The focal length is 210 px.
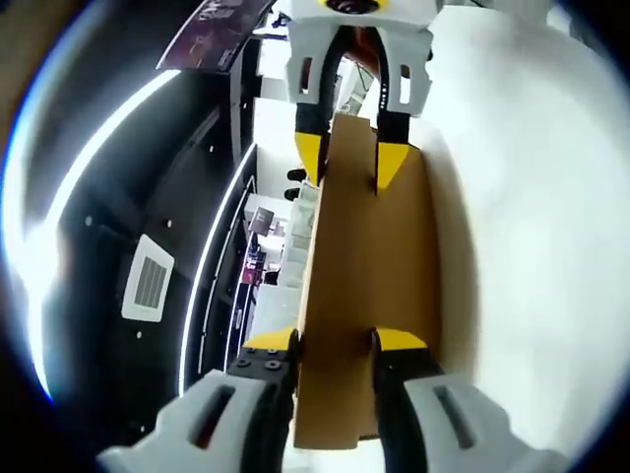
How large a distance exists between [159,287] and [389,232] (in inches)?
123.86

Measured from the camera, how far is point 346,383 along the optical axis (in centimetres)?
10.7

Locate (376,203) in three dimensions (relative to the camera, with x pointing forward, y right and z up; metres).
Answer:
(0.159, 0.037, 0.028)

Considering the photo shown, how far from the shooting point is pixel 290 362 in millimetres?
83

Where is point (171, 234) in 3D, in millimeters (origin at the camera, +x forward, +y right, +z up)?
(2464, -2377, 73)

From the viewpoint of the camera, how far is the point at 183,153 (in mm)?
2302

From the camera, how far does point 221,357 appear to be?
461.7cm

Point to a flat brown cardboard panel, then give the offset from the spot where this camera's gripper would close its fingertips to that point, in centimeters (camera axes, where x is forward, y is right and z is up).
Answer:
[369,286], offset (1.0, 2.9, 1.9)

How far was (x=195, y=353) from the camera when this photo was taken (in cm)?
352.5

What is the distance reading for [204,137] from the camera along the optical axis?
2748 millimetres

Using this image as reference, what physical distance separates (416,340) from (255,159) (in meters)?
6.52

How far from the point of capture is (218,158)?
3.51 m

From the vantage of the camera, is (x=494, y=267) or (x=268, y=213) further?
(x=268, y=213)

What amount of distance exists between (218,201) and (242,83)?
2736mm

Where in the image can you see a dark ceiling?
(128, 197)

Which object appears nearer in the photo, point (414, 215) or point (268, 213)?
point (414, 215)

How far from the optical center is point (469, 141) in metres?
0.14

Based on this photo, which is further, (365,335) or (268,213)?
(268,213)

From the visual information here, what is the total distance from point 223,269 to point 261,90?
15.624 feet
